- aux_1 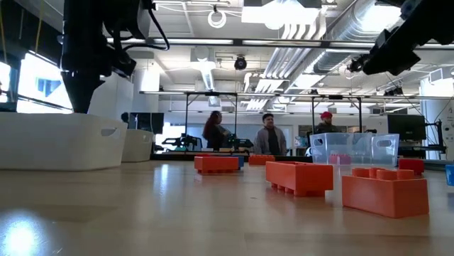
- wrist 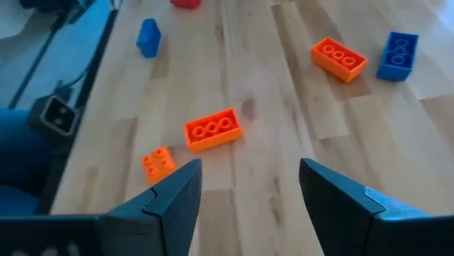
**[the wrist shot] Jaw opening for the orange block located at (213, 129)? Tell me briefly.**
Somewhere near 37 millimeters.

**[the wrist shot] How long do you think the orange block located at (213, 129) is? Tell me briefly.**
Estimated 64 millimeters.

